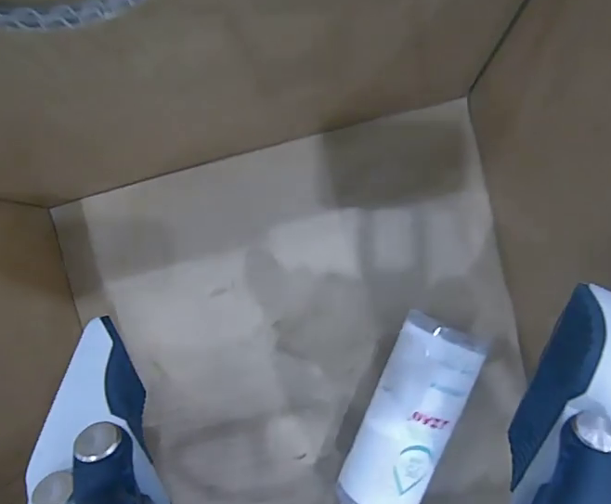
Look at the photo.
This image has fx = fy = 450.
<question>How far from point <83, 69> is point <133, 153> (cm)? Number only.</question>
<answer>7.0</answer>
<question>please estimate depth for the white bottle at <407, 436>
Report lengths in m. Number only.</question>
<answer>0.167</answer>
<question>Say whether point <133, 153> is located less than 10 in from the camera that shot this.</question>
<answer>yes</answer>
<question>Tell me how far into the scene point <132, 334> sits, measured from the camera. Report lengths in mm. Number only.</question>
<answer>238</answer>
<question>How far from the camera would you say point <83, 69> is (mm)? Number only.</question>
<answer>123</answer>
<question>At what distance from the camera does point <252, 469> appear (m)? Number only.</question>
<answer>0.230</answer>
